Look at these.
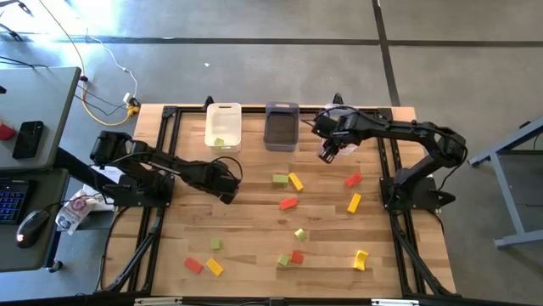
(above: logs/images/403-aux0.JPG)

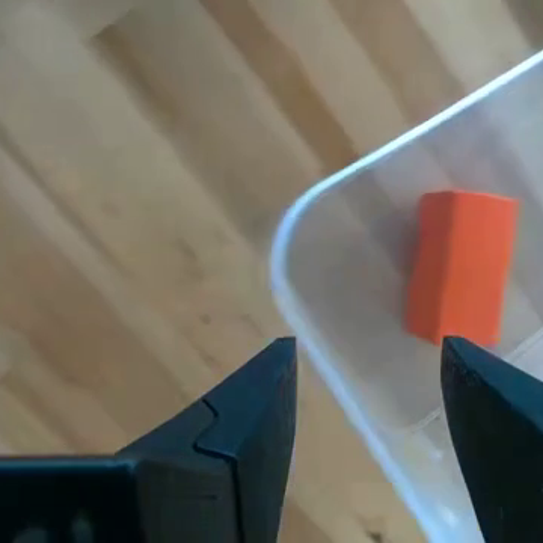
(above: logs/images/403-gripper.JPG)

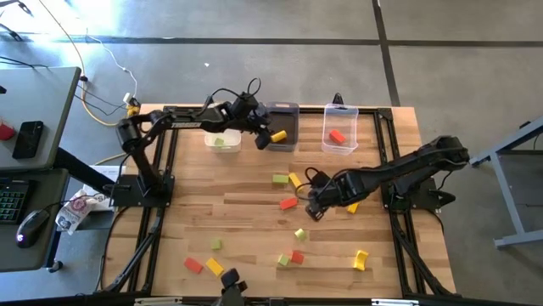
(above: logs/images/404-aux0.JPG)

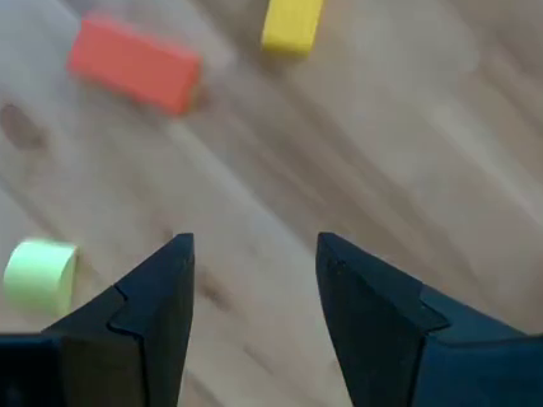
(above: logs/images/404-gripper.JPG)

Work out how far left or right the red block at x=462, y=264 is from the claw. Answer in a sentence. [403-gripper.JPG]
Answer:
The horizontal offset in the image from the tool tip to the red block at x=462, y=264 is 0.042m right.
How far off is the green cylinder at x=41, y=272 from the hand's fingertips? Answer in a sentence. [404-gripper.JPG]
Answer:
The distance from the fingertips to the green cylinder at x=41, y=272 is 0.143m.
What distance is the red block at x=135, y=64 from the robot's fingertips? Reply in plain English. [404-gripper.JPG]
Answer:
Straight-line range from the fingertips to the red block at x=135, y=64: 0.129m.
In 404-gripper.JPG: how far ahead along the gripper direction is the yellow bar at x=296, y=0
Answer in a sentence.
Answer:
Along where the gripper points, the separation between its tips and the yellow bar at x=296, y=0 is 0.116m.
